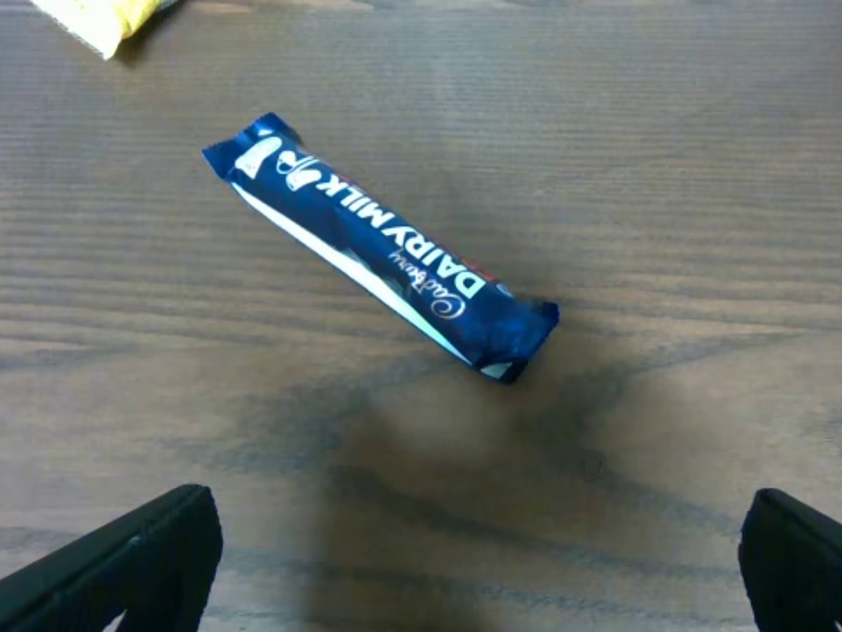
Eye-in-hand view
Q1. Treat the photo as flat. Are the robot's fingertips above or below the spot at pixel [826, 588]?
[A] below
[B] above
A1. [B]

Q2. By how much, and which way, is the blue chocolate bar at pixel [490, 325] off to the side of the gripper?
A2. 0.5 cm to the right

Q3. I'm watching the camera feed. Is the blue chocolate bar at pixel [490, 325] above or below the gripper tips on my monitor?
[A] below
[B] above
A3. [B]

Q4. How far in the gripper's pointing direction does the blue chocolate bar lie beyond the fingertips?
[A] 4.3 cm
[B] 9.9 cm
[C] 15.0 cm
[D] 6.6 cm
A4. [B]

